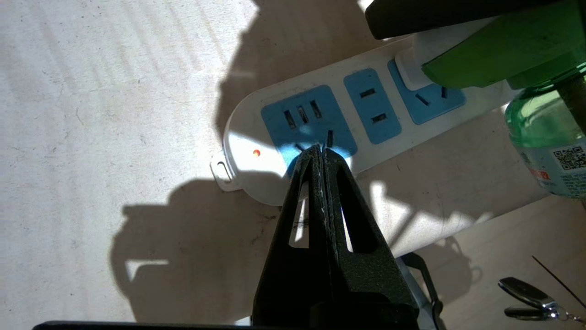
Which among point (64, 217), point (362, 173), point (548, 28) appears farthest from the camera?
point (362, 173)

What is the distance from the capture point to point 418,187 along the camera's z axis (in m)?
0.170

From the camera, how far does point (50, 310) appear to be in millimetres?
125

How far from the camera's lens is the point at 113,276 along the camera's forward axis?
0.131m

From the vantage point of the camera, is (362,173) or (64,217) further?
(362,173)

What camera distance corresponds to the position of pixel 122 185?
13.6 centimetres

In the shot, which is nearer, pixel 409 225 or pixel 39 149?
pixel 39 149

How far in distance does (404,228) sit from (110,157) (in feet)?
0.511

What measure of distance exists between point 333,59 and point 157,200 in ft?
0.392

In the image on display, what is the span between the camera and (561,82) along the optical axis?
0.093 meters

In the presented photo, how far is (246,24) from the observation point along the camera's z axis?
16.0 centimetres

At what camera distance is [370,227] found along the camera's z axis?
8.7 cm

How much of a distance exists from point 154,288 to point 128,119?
0.080 metres

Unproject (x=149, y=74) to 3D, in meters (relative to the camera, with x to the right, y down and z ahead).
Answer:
(-0.070, -0.047, 0.145)

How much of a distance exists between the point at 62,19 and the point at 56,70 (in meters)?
0.026

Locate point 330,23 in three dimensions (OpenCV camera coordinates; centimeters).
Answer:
(2.3, -8.5, 17.1)

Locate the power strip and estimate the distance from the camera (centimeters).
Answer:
(321,119), 12.9 centimeters

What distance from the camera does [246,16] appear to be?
0.526 feet
